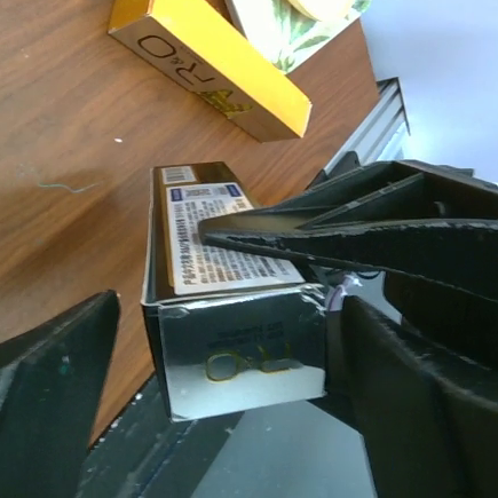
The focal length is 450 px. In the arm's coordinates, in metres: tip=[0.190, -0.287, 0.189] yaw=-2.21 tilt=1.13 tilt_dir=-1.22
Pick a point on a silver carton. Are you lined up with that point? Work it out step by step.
Silver carton: pixel (228, 292)
Going straight down, the gripper lands at: (227, 300)
Error right in the image ≈ -0.020 m
Error up in the image ≈ 0.006 m
Image right, in the arm's axes = (cos(yaw), sin(yaw)) = (cos(-2.21), sin(-2.21)) = (-0.597, -0.803)
Image up, in the arm's axes = (-sin(yaw), cos(yaw)) = (0.803, -0.597)
Move = error right · image right + error up · image up = -0.020 · (-0.597, -0.803) + 0.006 · (0.803, -0.597) = (0.017, 0.012) m
Goal = tip + move = (0.190, -0.287) + (0.017, 0.012) = (0.207, -0.275) m
Distance to move = √(0.017² + 0.012²) = 0.021 m
Lined up (within 0.02 m)? 0.021 ≥ 0.02, so no
